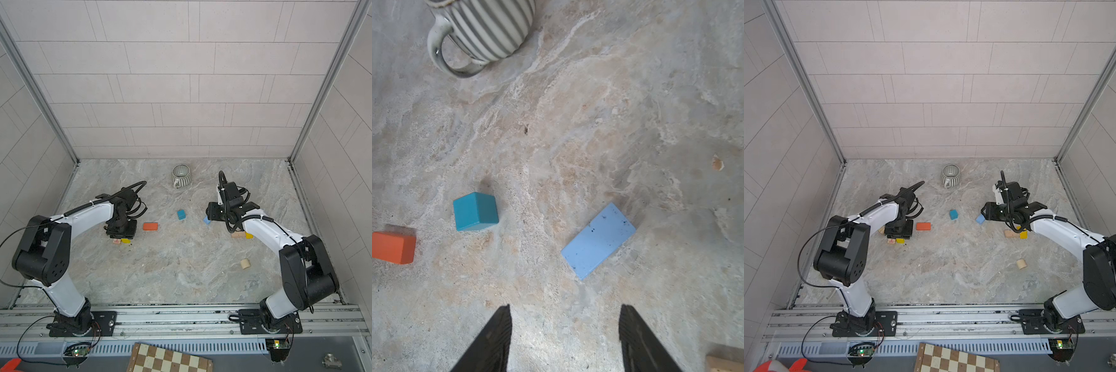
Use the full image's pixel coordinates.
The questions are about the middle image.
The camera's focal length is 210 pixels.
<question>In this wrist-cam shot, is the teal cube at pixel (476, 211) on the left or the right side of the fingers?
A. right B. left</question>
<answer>B</answer>
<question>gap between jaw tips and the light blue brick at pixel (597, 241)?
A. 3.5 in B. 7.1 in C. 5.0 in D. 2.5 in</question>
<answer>A</answer>
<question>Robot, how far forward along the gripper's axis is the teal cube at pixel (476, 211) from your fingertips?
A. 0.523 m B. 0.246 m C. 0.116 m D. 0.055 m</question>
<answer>C</answer>
